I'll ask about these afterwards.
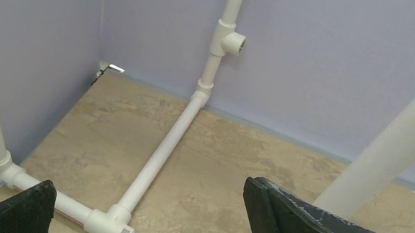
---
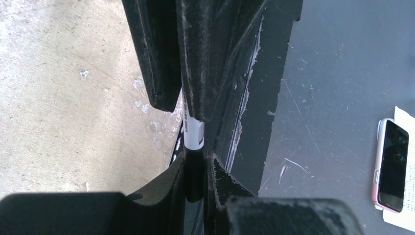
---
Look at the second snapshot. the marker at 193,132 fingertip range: 5.0 centimetres
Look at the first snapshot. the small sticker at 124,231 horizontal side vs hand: left
